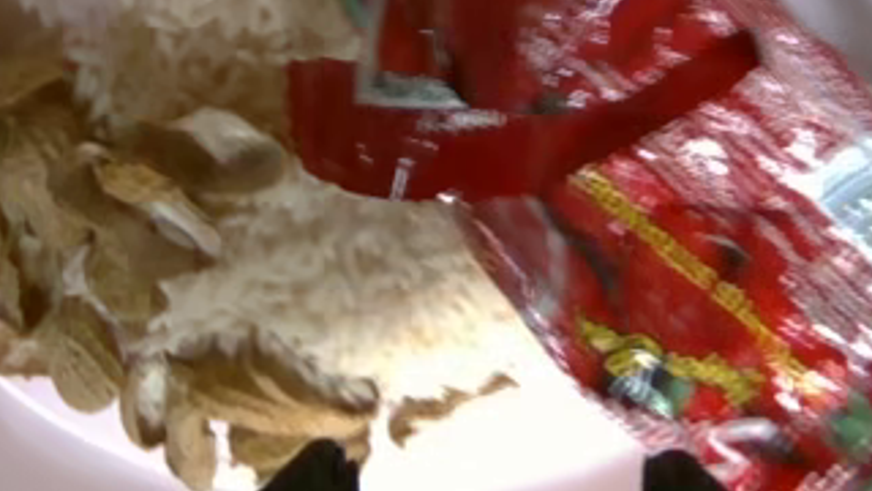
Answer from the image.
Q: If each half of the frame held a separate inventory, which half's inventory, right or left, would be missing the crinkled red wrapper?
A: left
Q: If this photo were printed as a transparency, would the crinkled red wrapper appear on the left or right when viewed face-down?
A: left
